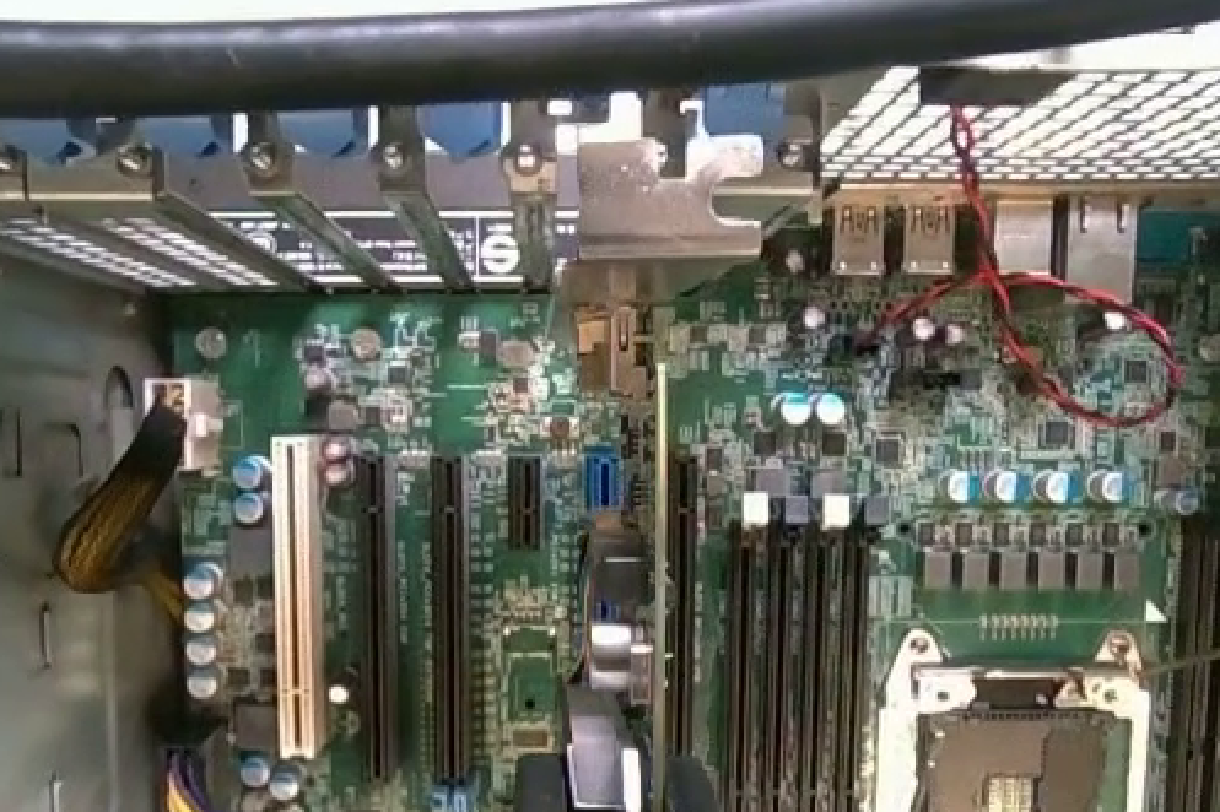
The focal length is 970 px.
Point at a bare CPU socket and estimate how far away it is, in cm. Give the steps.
Location: (1017, 791)
Edge pixels: (876, 773), (1148, 784)
Size in pixels = √((1148 - 876)² + (784 - 773)²) = 272 px
Real size ≈ 7.8 cm
Distance from the camera = focal length · real size / size in pixels = 970 · 7.8 / 272 = 27.8 cm
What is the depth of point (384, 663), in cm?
26.3
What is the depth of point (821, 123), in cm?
14.8
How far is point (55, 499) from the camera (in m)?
0.216
